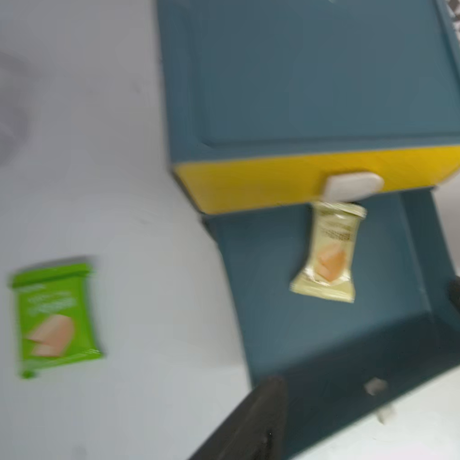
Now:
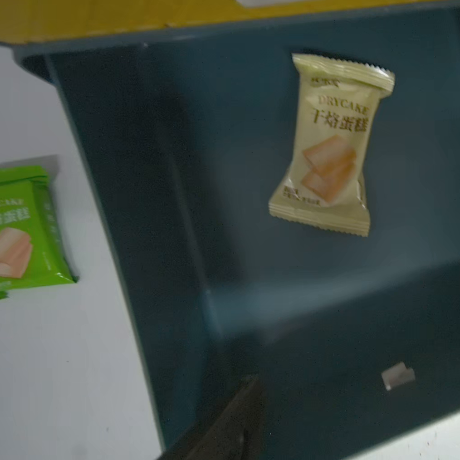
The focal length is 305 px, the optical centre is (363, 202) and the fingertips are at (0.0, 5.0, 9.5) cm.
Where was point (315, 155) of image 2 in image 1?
[323, 255]
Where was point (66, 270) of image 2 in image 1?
[97, 348]
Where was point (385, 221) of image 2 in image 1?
[363, 292]
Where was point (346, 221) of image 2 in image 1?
[340, 293]
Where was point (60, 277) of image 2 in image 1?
[93, 353]
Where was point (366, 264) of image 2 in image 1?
[352, 319]
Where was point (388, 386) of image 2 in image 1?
[371, 392]
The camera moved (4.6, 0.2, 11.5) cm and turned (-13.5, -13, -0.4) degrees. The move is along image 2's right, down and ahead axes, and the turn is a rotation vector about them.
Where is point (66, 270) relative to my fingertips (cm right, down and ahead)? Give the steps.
Same point in image 1: (97, 348)
Lens distortion: small
Without the rotation = (97, 348) rotated by (13.5, 13, 0.4) degrees = (213, 252)
Shift in x = 213 − 66 = 147 px
Pixels from centre = 213 − 363 = -150 px
Depth = (focal length × move right − pixels from centre × move ahead) / shift = (305 × 4.6 − (-150) × 11.5) / 147 = (1403 − (-1725)) / 147 = 3128 / 147 = 21.3 cm
Right of the camera ≈ -21.0 cm
Down from the camera ≈ 4.4 cm
From the fingertips = (right, down, depth) − fingertips = (-21.0, 4.4, 21.3) − (0.0, 5.0, 9.5) = (-21.0, -0.6, 11.8) cm
Between the fingers? no
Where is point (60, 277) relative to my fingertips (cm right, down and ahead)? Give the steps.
Same point in image 1: (93, 353)
Lens distortion: small
Without the rotation = (93, 353) rotated by (13.5, 13, 0.4) degrees = (211, 256)
Shift in x = 211 − 60 = 151 px
Pixels from centre = 211 − 363 = -152 px
Depth = (focal length × move right − pixels from centre × move ahead) / shift = (305 × 4.6 − (-152) × 11.5) / 151 = (1403 − (-1748)) / 151 = 3151 / 151 = 20.9 cm
Right of the camera ≈ -21.0 cm
Down from the camera ≈ 4.8 cm
From the fingertips = (right, down, depth) − fingertips = (-21.0, 4.8, 20.9) − (0.0, 5.0, 9.5) = (-21.0, -0.2, 11.4) cm
Between the fingers? no
